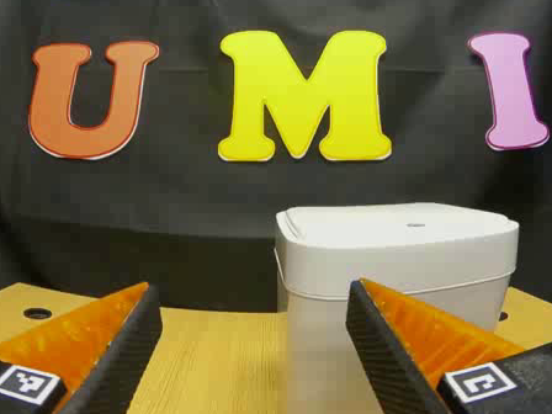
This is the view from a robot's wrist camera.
Estimate the camera's range to pixel [470, 270]. In inches, please.
10.3 in or so.
For this image, determine the depth of the small square black-and-white marker at [25, 383]. In inches, please.
I'd say 2.7 in.
Tell me the distance from the viewpoint to pixel [271, 162]. In inches, please.
29.5 in, roughly.
